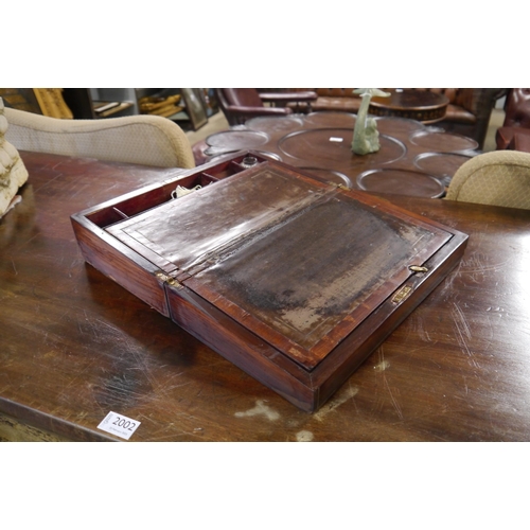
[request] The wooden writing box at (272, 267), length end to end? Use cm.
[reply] 51.7 centimeters
